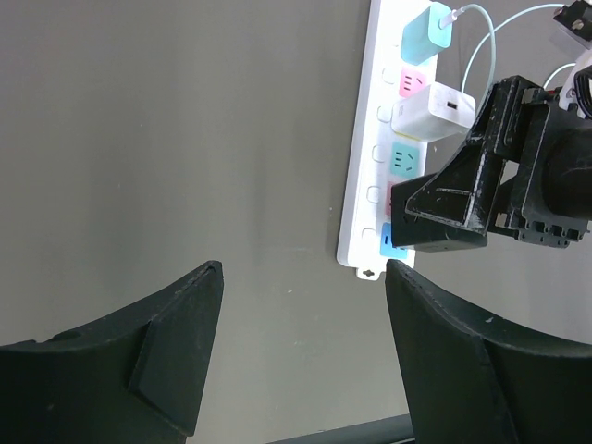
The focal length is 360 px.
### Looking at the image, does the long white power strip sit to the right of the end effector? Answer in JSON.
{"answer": true}

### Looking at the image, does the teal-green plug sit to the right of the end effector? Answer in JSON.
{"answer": true}

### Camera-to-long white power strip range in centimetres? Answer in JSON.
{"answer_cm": 36.6}

